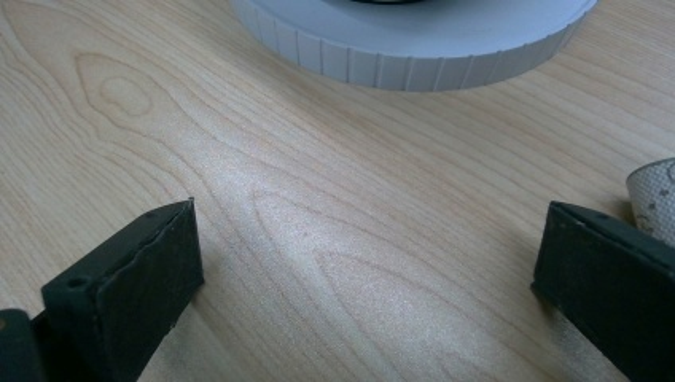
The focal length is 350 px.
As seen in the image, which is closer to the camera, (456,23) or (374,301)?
(374,301)

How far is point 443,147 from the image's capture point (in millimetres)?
114

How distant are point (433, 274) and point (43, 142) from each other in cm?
13.4

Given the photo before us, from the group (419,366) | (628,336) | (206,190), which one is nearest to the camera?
(628,336)

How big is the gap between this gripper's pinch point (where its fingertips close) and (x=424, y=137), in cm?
3.2

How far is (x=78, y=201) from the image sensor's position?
10.6 cm

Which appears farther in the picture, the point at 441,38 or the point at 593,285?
the point at 441,38

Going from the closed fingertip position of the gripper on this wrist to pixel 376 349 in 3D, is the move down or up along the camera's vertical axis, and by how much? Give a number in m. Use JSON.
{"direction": "down", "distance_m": 0.033}

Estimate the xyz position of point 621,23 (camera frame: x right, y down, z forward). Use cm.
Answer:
(11.7, -6.9, 14.1)

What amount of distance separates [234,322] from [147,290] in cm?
3.2

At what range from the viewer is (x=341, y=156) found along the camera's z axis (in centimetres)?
11.3

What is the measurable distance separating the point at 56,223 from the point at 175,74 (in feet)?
0.212

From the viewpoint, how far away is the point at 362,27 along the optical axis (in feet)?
0.396

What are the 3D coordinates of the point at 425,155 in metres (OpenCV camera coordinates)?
(0.029, -0.012, 0.113)

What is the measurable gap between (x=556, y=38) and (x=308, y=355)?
0.133 m

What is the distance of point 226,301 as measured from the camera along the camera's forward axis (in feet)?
0.303

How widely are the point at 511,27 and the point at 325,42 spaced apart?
65 mm

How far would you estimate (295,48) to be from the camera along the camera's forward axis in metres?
0.126

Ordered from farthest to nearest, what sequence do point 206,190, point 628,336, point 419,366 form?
1. point 206,190
2. point 419,366
3. point 628,336

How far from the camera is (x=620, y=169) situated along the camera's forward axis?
4.32 inches

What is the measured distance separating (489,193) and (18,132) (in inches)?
6.24

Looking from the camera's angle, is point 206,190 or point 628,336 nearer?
point 628,336

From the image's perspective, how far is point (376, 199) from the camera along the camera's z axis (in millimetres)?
106

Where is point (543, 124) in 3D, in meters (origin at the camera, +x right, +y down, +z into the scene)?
(0.071, -0.023, 0.118)

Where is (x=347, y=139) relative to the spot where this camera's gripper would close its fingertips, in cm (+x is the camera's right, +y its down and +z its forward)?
(-0.5, -2.4, 0.4)

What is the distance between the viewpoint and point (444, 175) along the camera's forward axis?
109 mm

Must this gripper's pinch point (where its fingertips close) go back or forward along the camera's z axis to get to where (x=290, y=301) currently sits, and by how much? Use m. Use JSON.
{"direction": "back", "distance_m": 0.020}
